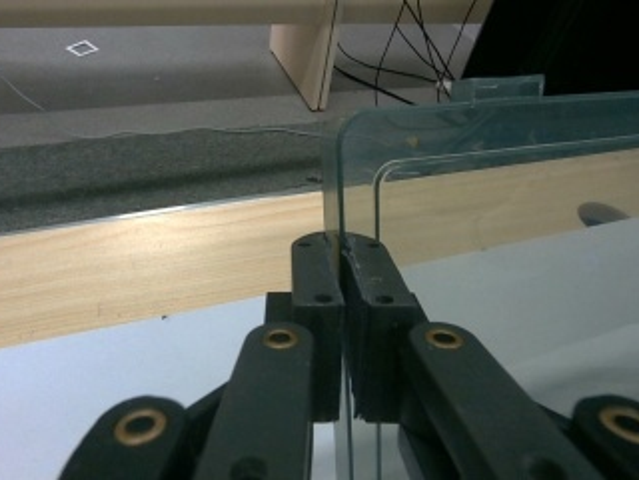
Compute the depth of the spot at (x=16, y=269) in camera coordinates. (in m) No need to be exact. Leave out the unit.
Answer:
0.25
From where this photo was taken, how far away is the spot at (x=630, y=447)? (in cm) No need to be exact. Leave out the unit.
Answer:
5
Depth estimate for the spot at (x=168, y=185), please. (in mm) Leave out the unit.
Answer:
1273
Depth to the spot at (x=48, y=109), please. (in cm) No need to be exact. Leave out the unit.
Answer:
144
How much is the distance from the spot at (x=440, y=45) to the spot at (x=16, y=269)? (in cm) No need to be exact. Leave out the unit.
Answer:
192
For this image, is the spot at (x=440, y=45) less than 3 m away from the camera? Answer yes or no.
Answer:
Yes.
